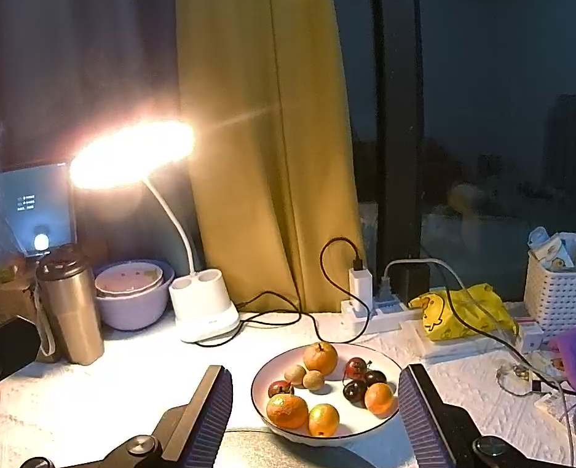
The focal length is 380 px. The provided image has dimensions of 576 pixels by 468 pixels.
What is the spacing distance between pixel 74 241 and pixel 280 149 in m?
0.390

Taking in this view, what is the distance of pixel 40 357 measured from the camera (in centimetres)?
47.2

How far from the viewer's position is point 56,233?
0.582m

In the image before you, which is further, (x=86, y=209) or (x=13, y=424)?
(x=86, y=209)

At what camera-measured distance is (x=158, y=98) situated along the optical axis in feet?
1.817

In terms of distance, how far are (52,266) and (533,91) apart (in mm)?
821

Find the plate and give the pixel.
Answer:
(367, 425)

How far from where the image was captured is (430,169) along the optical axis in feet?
1.944

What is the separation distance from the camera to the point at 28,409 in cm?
37.9

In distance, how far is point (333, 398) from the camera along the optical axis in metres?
0.403

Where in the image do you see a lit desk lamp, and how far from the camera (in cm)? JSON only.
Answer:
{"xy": [203, 311], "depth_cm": 58.5}

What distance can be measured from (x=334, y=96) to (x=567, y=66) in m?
0.490

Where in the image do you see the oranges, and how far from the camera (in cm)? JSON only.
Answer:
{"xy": [286, 410], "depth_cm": 34.3}

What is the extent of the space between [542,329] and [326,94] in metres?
0.442

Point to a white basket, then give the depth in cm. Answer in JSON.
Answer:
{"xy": [559, 294], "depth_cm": 41.8}

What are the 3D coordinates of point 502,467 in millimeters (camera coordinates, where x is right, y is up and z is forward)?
(45, -48, 59)

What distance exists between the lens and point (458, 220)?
2.041 feet

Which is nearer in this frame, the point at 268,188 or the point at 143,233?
the point at 268,188

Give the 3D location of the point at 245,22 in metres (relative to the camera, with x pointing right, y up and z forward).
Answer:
(-0.059, 0.278, 0.440)

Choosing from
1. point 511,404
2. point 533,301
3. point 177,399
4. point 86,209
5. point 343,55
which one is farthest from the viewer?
point 86,209

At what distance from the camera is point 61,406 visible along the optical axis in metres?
0.394
